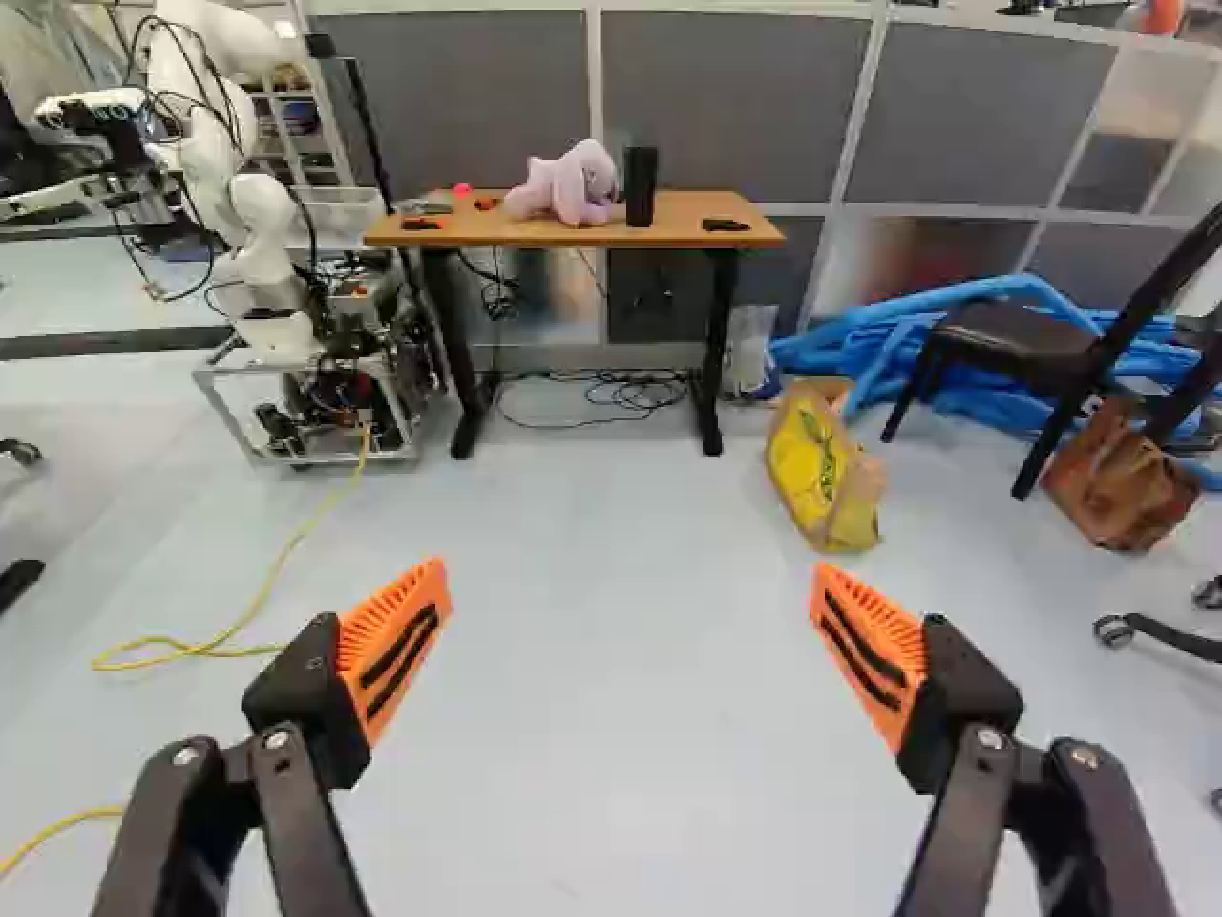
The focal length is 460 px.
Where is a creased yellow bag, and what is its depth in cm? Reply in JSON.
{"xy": [816, 474], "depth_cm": 130.6}
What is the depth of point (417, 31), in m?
1.31
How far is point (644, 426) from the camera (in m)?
1.76
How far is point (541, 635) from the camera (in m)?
1.11
